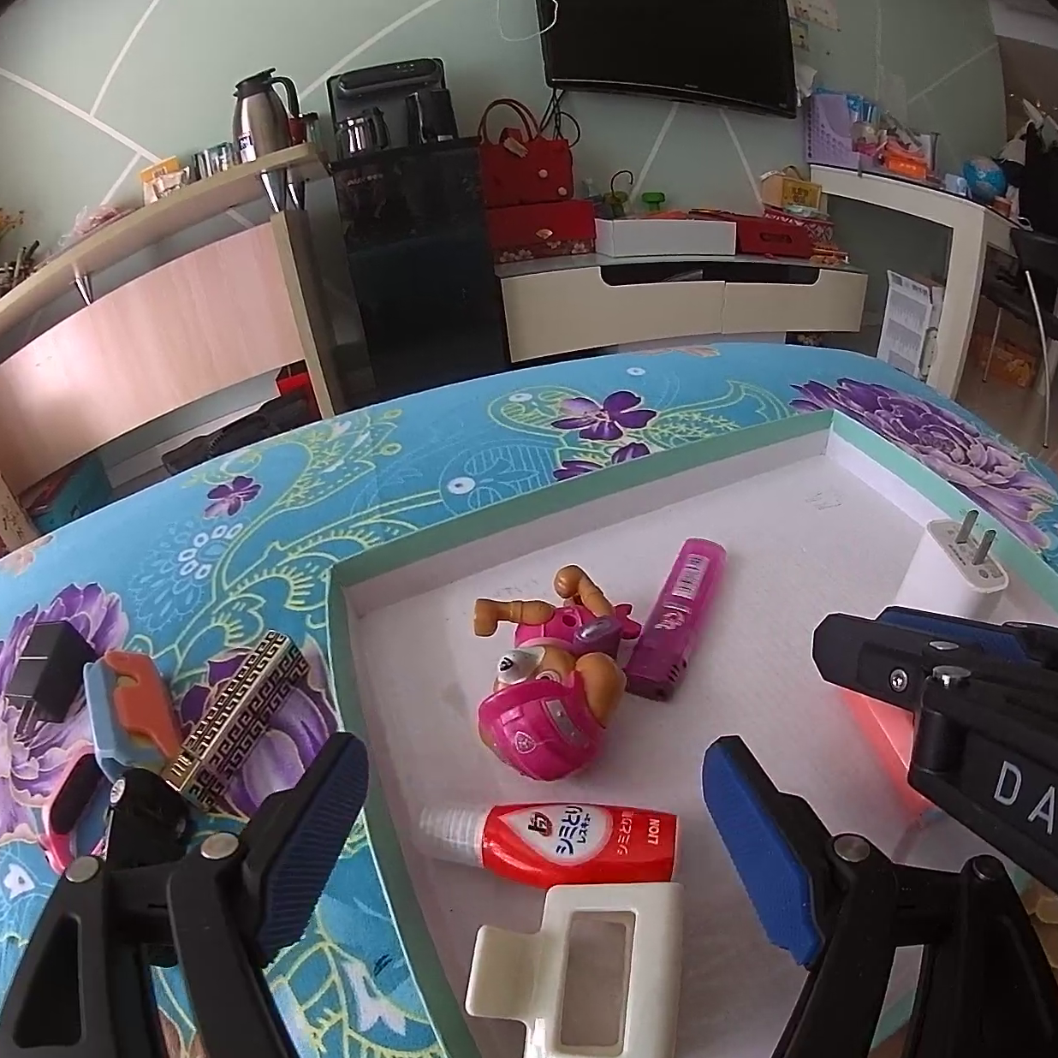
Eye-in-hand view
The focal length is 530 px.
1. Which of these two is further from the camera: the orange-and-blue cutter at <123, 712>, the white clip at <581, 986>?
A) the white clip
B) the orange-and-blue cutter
B) the orange-and-blue cutter
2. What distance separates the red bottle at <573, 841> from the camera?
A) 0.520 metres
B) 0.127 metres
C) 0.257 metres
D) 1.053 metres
B) 0.127 metres
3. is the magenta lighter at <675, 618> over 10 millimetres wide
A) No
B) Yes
B) Yes
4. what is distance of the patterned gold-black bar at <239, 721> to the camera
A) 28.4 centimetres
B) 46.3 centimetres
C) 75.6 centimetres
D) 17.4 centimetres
D) 17.4 centimetres
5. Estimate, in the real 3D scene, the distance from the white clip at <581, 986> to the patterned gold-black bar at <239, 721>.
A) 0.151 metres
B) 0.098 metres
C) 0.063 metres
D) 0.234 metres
A) 0.151 metres
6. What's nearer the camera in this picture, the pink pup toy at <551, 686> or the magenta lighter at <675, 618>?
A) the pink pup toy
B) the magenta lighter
A) the pink pup toy
